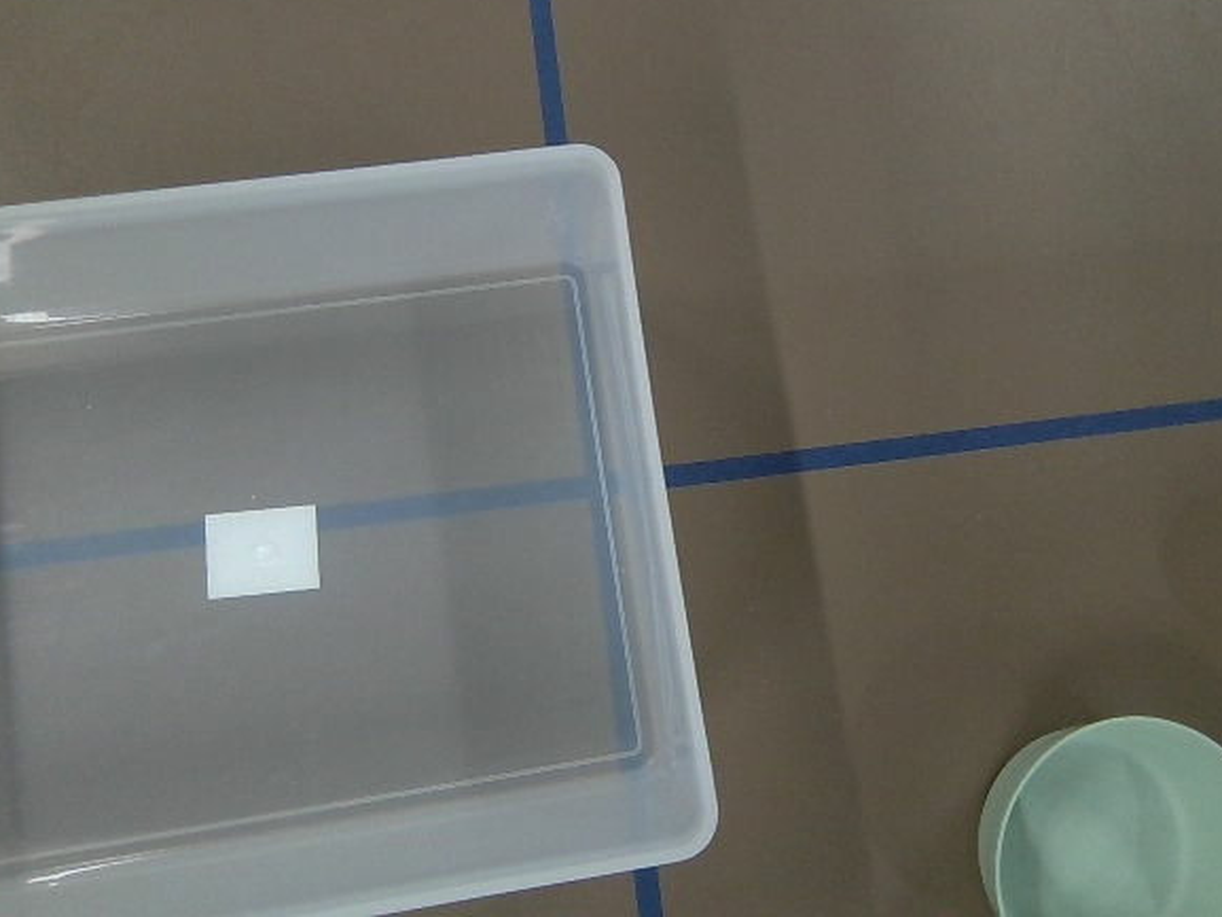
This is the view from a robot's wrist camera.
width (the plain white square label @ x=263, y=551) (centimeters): 4.5
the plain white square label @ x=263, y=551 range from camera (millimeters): 410
